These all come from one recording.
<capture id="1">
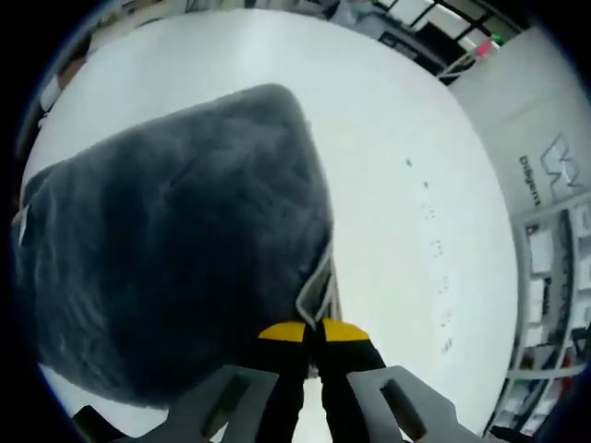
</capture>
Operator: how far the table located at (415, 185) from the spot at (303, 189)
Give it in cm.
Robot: 13.5 centimetres.
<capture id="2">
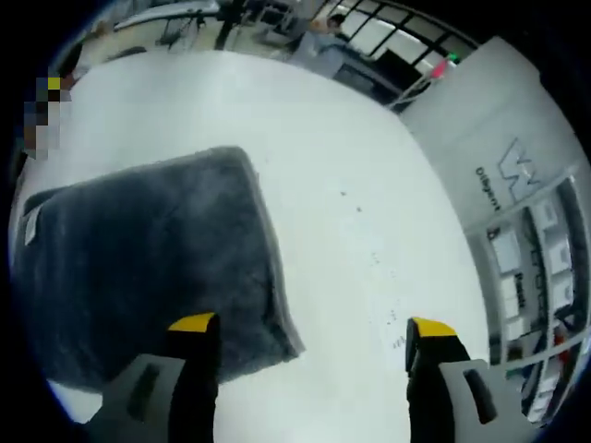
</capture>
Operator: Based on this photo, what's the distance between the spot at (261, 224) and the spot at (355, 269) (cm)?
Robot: 13.2 centimetres.
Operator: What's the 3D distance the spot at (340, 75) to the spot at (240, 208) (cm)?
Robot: 211.9 centimetres.
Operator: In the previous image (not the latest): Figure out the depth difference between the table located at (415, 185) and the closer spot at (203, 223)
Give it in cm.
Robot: 8.2 centimetres.
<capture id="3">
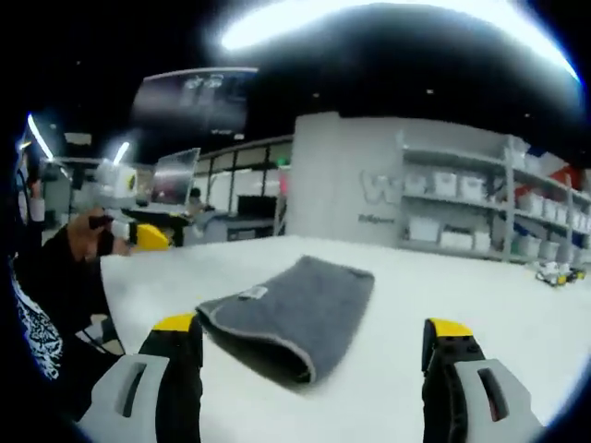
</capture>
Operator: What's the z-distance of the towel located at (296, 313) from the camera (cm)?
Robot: 24.6 centimetres.
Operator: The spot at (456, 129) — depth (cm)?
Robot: 205.5 centimetres.
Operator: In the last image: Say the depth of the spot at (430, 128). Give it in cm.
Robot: 225.2 centimetres.
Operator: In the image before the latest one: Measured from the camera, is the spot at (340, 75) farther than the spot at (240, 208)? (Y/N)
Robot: Y.
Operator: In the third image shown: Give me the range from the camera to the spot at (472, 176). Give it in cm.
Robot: 200.5 centimetres.
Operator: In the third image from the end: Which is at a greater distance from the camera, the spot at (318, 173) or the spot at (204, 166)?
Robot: The spot at (318, 173).
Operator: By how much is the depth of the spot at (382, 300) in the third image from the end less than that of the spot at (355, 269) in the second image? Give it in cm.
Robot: 8.8 centimetres.
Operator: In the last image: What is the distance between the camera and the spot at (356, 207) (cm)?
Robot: 282.6 centimetres.
